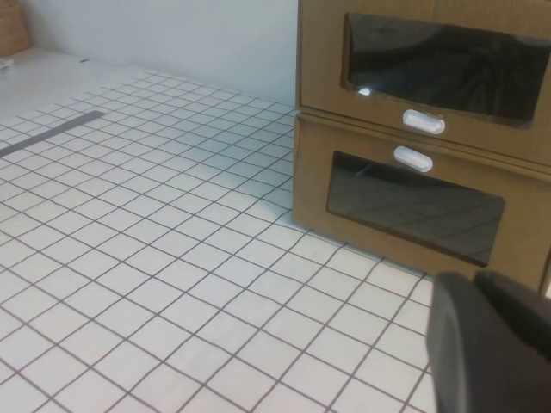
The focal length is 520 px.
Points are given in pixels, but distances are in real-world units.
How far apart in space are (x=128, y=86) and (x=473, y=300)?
3.597 ft

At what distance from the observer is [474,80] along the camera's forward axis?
0.426 m

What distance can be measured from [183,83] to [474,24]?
783mm

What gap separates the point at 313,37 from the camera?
1.637ft

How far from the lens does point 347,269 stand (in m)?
0.556

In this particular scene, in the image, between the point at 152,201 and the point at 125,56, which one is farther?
the point at 125,56

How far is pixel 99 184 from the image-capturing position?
2.395 feet

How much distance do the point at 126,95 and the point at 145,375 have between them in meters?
0.737

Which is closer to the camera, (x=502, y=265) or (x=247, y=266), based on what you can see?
(x=502, y=265)

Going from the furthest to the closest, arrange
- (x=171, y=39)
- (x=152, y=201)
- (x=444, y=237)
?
(x=171, y=39) → (x=152, y=201) → (x=444, y=237)

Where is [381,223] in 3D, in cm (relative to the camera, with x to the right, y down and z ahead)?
(12.0, 1.2, 55.1)

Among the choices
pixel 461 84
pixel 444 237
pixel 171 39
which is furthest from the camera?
pixel 171 39

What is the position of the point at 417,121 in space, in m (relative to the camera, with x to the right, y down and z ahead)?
(0.134, -0.082, 0.469)

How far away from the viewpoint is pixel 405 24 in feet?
1.444

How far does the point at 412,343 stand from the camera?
1.523ft

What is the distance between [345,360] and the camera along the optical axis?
1.475 ft

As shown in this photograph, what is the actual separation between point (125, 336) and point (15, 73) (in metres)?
0.958

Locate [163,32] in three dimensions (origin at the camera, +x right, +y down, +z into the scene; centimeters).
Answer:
(-22.3, -38.1, 110.5)

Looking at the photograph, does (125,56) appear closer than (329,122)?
No

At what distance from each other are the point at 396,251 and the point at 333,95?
177mm

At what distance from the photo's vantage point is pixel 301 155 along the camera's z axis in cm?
57.6

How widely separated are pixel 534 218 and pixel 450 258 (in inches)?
3.65

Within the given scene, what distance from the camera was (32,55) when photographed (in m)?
1.335
